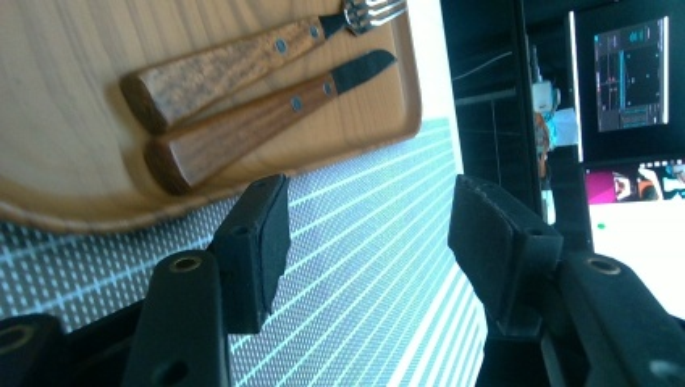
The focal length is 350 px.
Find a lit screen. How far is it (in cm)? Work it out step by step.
Location: (630, 73)
Edges: (631, 26), (631, 128)
Span in the image = 128 - 26 = 102 px
Real span ~ 36.5 cm
Distance = focal length * real span / span in the image = 350 * 36.5 / 102 = 125.2 cm
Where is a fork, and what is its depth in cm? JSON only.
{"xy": [218, 68], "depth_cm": 10.8}
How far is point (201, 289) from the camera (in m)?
0.060
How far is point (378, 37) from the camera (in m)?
0.238
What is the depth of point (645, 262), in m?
1.349
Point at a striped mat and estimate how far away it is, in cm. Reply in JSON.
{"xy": [364, 323], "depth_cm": 19.5}
